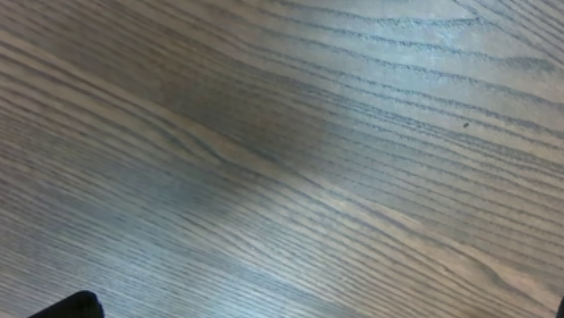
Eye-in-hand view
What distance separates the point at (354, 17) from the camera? about 9.0 in
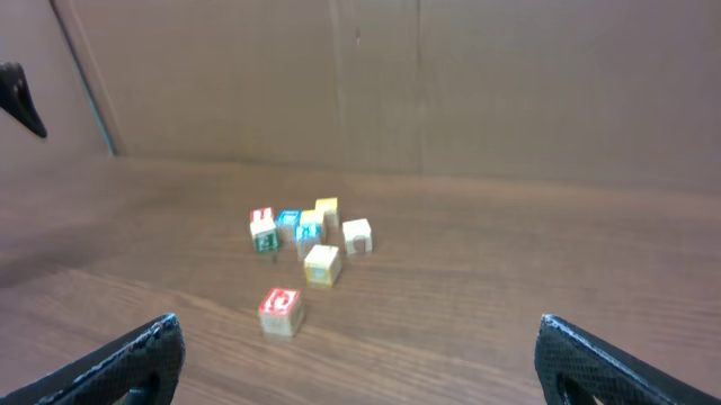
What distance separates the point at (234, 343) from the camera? about 13.2 in
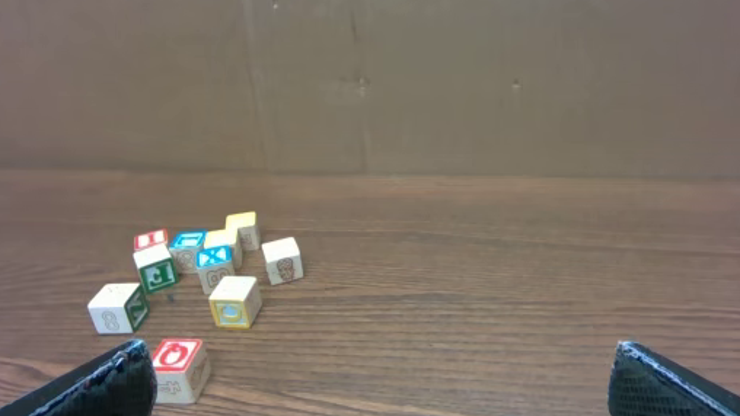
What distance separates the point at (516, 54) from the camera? about 21.6 in
